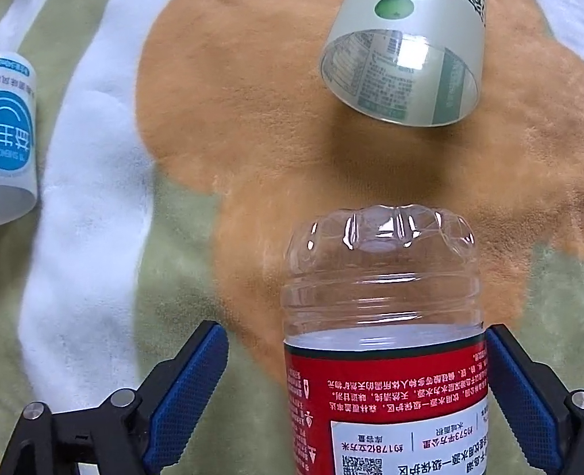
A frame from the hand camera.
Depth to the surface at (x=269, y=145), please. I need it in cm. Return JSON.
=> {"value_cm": 14.6}
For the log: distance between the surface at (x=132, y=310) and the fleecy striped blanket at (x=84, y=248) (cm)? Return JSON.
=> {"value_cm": 3.7}
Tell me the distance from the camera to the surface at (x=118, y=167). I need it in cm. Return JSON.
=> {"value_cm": 14.7}
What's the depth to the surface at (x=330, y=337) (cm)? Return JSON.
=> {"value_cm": 8.1}
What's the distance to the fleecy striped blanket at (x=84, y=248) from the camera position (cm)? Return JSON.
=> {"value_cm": 13.8}
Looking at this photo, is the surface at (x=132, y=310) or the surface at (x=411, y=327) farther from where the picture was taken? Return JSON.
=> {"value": "surface at (x=132, y=310)"}
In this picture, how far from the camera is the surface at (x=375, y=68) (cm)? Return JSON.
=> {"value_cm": 11.6}
